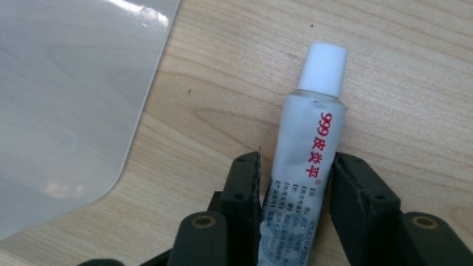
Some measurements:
- How wide must the gripper open to fit around the white ribbed cap at (321, 77)? Answer in cm.
- about 1.3 centimetres
